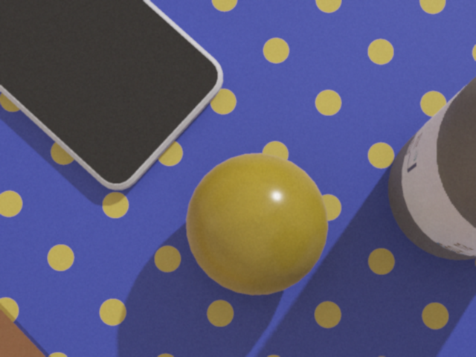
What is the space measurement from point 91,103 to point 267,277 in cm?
11.2

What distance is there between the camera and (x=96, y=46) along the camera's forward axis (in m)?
0.469

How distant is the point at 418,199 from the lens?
15.85 inches

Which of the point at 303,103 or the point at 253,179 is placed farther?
the point at 303,103

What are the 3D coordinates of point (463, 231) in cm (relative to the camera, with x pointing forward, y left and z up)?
(37.1, -7.6, -1.8)

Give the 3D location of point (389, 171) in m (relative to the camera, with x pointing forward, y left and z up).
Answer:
(0.471, -0.065, 0.003)

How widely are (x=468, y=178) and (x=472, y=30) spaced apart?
168 mm

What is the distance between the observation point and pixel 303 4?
0.480 meters

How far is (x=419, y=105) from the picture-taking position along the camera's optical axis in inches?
18.69

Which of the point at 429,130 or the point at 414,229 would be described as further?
the point at 414,229

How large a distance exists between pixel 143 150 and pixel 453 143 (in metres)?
0.169

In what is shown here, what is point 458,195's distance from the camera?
1.117 feet

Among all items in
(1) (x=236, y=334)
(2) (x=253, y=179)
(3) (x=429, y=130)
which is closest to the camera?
(3) (x=429, y=130)

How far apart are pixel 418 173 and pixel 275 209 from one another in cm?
5.6

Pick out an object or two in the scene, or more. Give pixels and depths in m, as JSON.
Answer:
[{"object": "ball", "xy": [256, 224], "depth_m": 0.412}]

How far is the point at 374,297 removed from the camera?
1.527 ft

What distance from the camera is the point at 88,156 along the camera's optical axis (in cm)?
46.4

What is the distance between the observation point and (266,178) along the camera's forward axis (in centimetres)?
41.9
